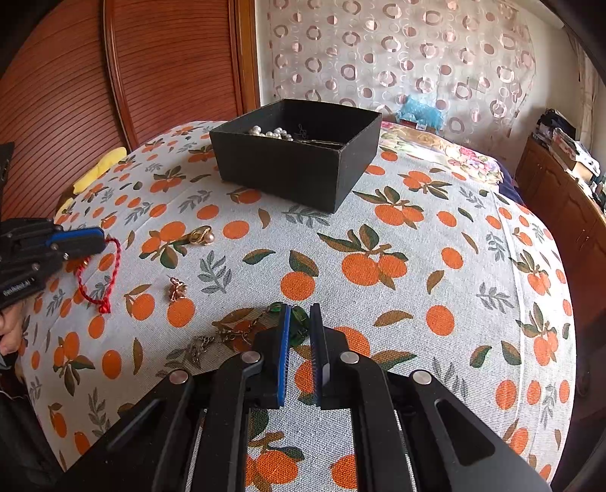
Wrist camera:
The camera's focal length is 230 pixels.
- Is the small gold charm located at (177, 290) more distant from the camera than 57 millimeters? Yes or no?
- yes
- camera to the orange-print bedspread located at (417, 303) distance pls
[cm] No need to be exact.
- 13 centimeters
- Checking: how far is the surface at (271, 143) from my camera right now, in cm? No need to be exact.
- 16 centimeters
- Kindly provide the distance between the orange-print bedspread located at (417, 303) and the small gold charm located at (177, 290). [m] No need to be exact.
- 0.15 meters
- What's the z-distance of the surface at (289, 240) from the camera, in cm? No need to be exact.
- 17 centimeters
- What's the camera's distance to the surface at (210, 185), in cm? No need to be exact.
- 22 centimeters
